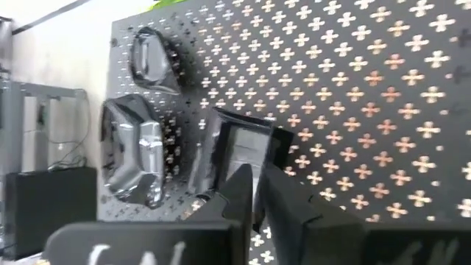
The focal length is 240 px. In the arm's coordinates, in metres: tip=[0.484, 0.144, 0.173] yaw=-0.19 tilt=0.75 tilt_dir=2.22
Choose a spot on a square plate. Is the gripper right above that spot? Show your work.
Square plate: at (239, 151)
Going straight down, the gripper lands at: (292, 173)
Offset right in the picture ≈ -0.032 m
Offset up in the picture ≈ 0.014 m
Picture right, in the arm's axes = (cos(yaw), sin(yaw)) = (cos(-0.19), sin(-0.19)) = (0.982, -0.189)
Picture up, in the arm's axes = (-sin(yaw), cos(yaw)) = (0.189, 0.982)
Move = offset right × picture right + offset up × picture up = -0.032 × (0.982, -0.189) + 0.014 × (0.189, 0.982) = (-0.029, 0.020) m
Goal = tip + move = (0.484, 0.144) + (-0.029, 0.020) = (0.455, 0.164) m
Length of the move = √((-0.029)² + 0.020²) = 0.035 m
Lined up (within 0.02 m)? 0.035 ≥ 0.02, so no
